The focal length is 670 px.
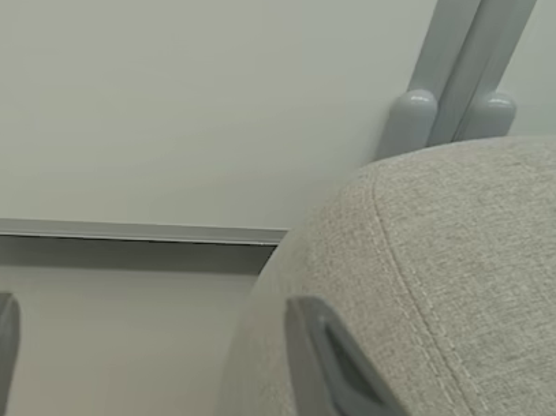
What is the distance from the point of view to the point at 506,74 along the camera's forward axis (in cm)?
63.2

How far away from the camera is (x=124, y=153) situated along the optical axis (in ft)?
1.978

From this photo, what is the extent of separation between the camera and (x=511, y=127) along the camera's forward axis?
26.20 inches

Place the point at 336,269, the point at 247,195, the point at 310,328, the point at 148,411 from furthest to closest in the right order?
the point at 247,195, the point at 148,411, the point at 336,269, the point at 310,328

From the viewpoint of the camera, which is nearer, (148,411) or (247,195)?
(148,411)

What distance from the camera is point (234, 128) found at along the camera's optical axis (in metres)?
0.611

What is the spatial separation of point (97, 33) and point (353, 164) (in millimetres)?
264

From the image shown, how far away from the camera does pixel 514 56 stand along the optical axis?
2.041 feet

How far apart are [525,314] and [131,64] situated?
400 millimetres

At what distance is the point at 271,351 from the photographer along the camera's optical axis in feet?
1.037

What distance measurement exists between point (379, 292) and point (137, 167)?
385 mm

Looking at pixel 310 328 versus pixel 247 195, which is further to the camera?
pixel 247 195

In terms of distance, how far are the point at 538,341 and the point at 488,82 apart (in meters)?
0.430

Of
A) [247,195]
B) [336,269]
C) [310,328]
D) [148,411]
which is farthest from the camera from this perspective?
[247,195]

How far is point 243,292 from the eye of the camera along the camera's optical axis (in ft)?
2.367

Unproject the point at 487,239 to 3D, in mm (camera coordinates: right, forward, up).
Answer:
(77, 278, -13)

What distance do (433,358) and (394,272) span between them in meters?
0.044

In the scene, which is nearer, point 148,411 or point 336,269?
point 336,269

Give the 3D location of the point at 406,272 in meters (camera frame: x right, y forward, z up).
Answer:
(0.048, 0.276, -0.026)

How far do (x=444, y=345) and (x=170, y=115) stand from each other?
39.7 cm

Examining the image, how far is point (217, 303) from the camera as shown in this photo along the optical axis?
69.9cm

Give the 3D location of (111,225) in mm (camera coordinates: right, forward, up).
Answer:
(-164, 650, -18)

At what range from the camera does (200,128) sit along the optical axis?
604 mm
